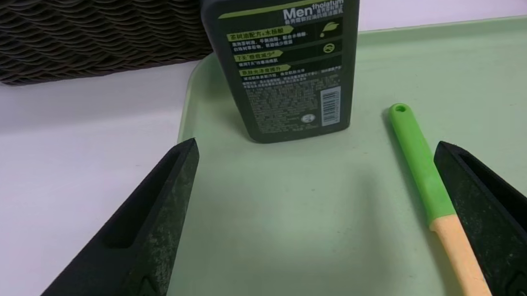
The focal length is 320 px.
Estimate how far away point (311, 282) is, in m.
0.161
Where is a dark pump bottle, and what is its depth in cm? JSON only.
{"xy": [281, 22], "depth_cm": 12.6}
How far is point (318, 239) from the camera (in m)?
0.172
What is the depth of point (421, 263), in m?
0.161
